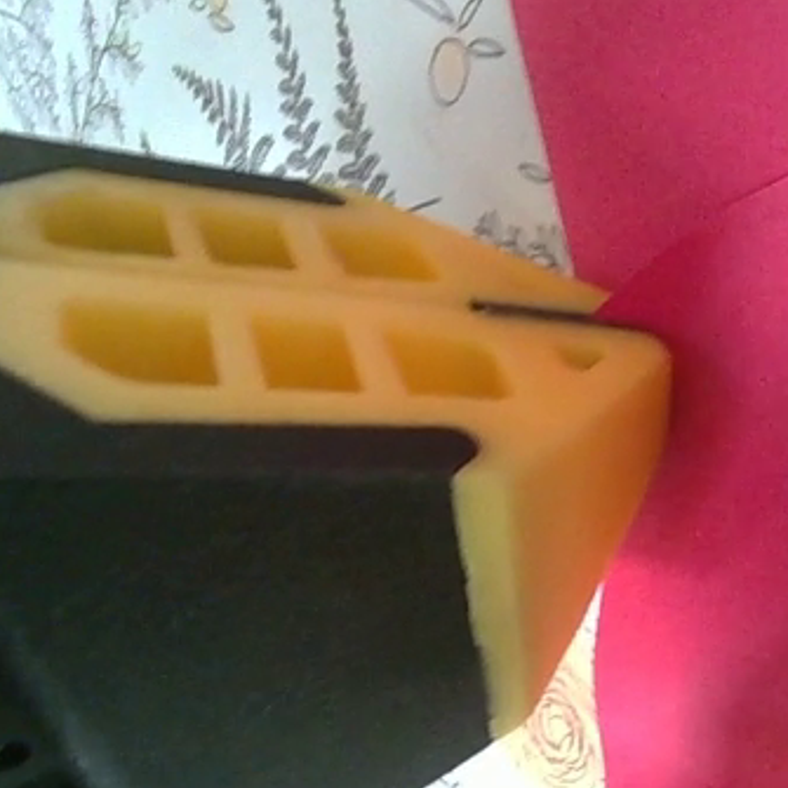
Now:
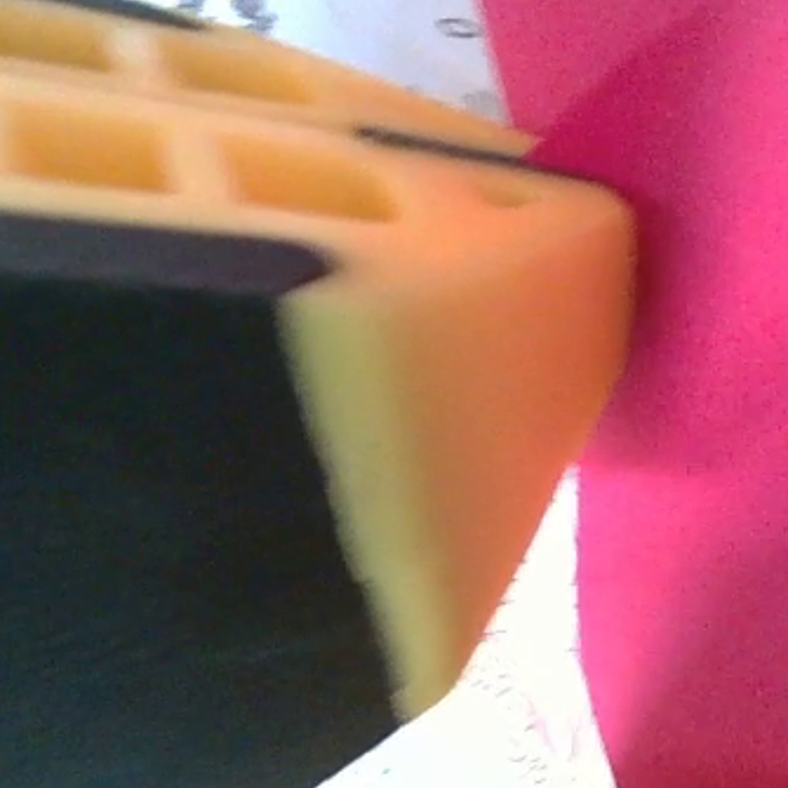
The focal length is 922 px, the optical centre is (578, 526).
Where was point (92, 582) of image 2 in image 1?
[304, 639]
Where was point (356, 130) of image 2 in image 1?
[471, 304]
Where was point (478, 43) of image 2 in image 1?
[548, 188]
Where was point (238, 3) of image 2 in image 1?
[341, 117]
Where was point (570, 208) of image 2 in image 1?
[627, 361]
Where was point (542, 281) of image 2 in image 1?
[605, 417]
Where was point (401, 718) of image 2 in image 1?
[494, 736]
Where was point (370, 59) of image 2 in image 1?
[456, 183]
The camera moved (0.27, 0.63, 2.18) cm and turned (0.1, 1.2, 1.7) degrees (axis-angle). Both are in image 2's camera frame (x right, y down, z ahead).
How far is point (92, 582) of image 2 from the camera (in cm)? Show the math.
In image 1: (304, 639)
Lens distortion: small
Corrected for the turn = (304, 639) rotated by (-0.1, -1.2, -1.7) degrees = (286, 650)
Disparity in x = 286 - 92 = 194 px
Pixels from centre = 286 - 578 = -292 px
Depth = (focal length * move right - pixels from centre * move ahead) / disparity = (922 * 0.27 - (-292) * 2.18) / 194 = (248.94 - (-636.56)) / 194 = 885.5 / 194 = 4.6 cm
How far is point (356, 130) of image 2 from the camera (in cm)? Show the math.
In image 1: (471, 304)
Lens distortion: small
Corrected for the turn = (471, 304) rotated by (-0.1, -1.2, -1.7) degrees = (445, 309)
Disparity in y = 309 - 130 = 179 px
Pixels from centre = 309 - 526 = -217 px
Depth = (focal length * move down - pixels from centre * move ahead) / disparity = (922 * 0.63 - (-217) * 2.18) / 179 = (580.86 - (-473.06)) / 179 = 1053.92 / 179 = 5.9 cm
